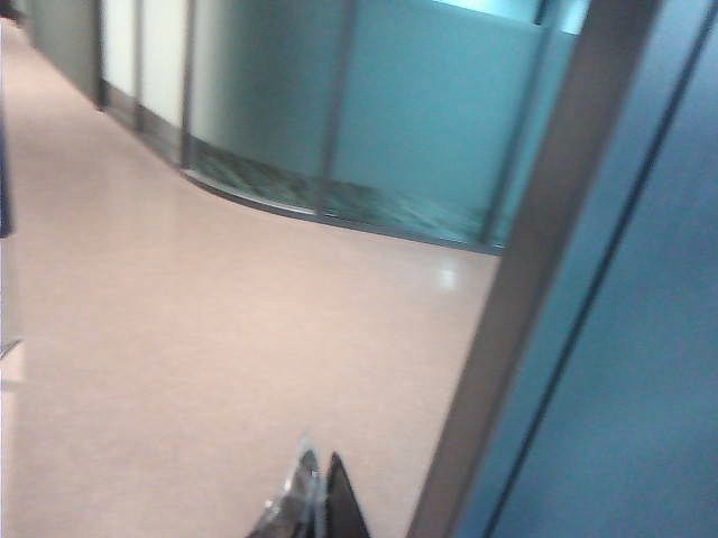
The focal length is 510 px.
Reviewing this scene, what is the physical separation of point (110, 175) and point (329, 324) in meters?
1.649

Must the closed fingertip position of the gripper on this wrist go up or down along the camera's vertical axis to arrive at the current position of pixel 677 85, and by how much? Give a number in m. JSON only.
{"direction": "up", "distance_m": 0.130}

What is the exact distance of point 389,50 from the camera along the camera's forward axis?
8.239ft

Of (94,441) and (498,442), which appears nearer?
(498,442)

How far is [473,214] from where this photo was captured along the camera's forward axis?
290.1 cm

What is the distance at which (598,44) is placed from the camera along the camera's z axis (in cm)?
29.3

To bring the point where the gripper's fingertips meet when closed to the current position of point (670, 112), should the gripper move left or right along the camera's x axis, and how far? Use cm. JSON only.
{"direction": "right", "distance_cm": 16.3}

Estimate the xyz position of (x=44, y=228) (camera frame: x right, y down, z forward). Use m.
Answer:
(-1.321, -0.173, 2.086)

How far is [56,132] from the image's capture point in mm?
3127

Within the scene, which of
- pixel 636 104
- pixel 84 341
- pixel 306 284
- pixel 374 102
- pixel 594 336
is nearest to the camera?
pixel 636 104

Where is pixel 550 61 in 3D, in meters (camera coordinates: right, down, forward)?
(0.893, -1.030, 2.516)

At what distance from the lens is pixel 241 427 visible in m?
1.356

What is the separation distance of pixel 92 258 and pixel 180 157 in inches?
47.60

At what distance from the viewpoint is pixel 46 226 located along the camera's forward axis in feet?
6.859

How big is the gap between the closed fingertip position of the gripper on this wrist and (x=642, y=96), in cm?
25.2

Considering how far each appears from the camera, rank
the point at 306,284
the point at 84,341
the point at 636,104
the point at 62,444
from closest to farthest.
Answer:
the point at 636,104 < the point at 62,444 < the point at 84,341 < the point at 306,284

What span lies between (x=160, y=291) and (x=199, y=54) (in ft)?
5.005

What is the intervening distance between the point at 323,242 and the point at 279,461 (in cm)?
142.1

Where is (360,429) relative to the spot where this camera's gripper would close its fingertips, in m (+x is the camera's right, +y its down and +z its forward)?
(-0.013, 0.416, 1.354)

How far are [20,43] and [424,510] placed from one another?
237.70 inches

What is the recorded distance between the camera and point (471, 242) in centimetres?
296.8

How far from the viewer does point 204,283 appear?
1.965 metres

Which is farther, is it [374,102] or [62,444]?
[374,102]

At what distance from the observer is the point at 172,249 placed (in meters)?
2.142

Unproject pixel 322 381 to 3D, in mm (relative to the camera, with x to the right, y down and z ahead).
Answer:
(-144, 349, 1592)

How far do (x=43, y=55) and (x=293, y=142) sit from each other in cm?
334.6

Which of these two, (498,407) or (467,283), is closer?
(498,407)
